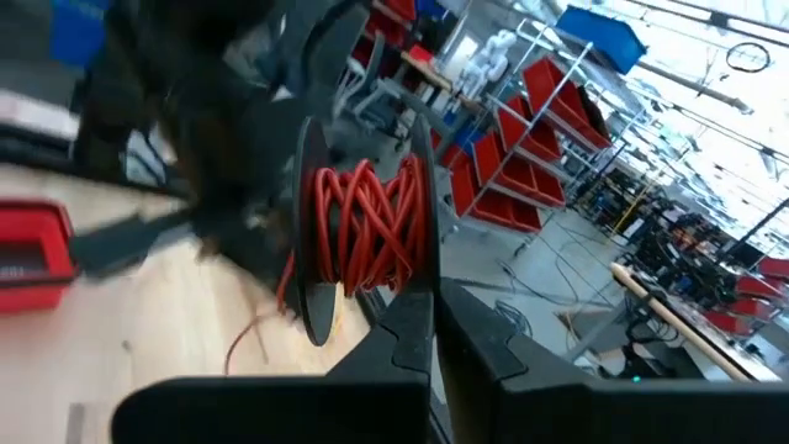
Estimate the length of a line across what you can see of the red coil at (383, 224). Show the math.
Real size ≈ 3.1 cm
Endpoints: (317, 227), (426, 223)
Size in pixels = √((426 - 317)² + (227 - 223)²) = 109 px
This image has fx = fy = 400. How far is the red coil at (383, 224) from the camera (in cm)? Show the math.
Depth = focal length × real size / size in pixels = 400 × 3.1 / 109 = 11.4 cm
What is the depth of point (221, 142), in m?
0.212
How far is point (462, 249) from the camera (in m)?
3.304
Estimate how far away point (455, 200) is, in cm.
335.8
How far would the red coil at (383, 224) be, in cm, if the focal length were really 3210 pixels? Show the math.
Depth = focal length × real size / size in pixels = 3210 × 3.1 / 109 = 91.3 cm
